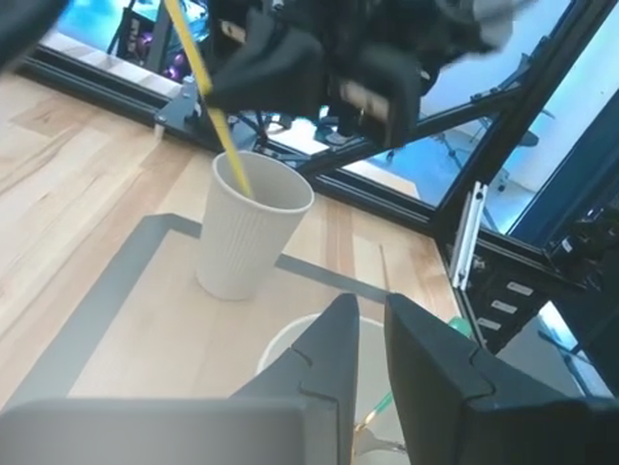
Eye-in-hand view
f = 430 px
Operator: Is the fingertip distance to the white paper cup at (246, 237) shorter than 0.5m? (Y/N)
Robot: Y
